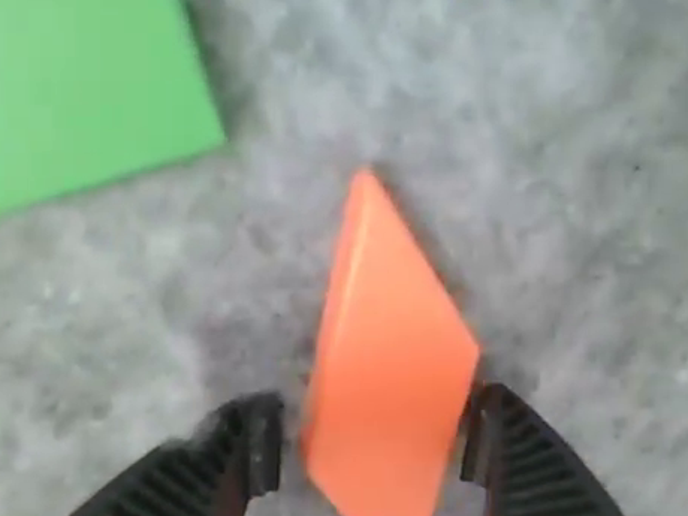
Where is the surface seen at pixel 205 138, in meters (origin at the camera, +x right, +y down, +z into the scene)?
(-0.019, -0.016, 0.091)

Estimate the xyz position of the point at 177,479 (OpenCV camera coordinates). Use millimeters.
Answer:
(-24, 32, 97)

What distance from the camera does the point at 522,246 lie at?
4.41 inches

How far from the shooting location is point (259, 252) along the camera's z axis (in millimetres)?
106

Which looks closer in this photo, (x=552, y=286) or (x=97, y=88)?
(x=97, y=88)

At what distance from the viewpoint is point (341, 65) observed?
0.329 ft

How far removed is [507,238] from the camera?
0.111 meters

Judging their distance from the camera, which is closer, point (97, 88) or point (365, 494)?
point (97, 88)

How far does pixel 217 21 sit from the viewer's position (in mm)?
96

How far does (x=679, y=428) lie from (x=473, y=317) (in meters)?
0.048

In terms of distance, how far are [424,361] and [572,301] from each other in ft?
0.093

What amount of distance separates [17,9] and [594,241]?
9.1 centimetres

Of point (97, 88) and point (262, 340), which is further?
point (262, 340)

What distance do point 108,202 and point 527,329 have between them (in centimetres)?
7.2

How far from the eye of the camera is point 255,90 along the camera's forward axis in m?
0.100

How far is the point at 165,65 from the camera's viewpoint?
88mm

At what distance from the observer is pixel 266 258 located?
4.21 inches

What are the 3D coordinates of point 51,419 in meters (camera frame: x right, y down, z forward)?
(-0.048, 0.027, 0.110)

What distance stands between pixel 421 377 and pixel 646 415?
0.154ft

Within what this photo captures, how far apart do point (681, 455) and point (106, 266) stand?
11.1 centimetres

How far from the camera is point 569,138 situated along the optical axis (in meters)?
0.108
